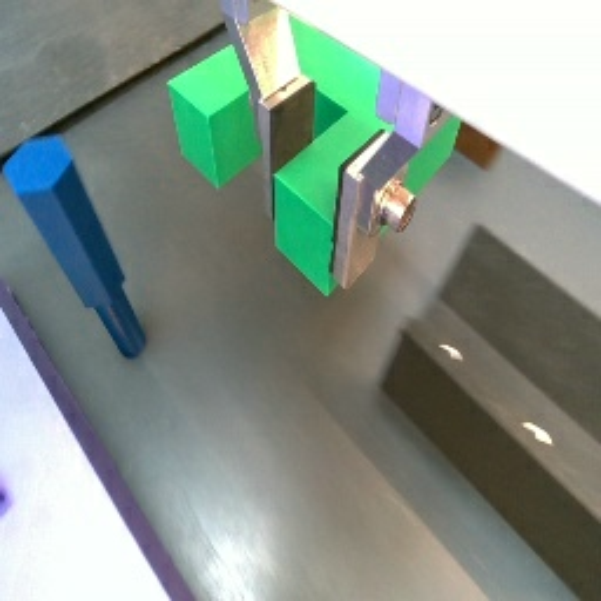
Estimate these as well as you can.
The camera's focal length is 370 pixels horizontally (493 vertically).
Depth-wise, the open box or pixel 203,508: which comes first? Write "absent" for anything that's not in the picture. absent
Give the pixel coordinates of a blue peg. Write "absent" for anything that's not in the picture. 71,235
